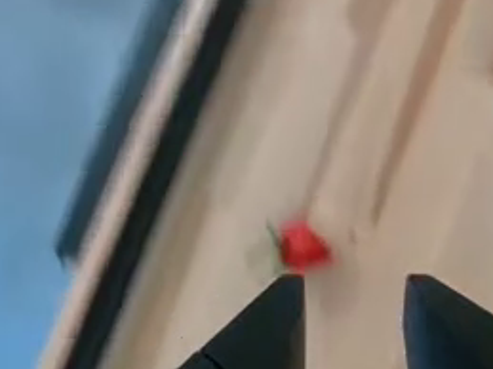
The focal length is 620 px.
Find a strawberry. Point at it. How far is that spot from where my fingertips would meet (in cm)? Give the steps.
Where the fingertips would meet: at (366, 307), depth ≈ 11.0 cm
Strawberry: at (301, 244), depth ≈ 41.0 cm
Forward = object depth - fingertip depth = 41.0 - 11.0 = 30.0 cm
Right of the fingertips ≈ -1.5 cm
Down from the fingertips ≈ 1.1 cm
Total distance = sqrt(forward^2 + right^2 + down^2) = sqrt(30.0^2 + (-1.5)^2 + 1.1^2) = 30.1 cm
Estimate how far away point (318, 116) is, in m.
0.425
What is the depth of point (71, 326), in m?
0.439
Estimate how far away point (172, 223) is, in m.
0.437
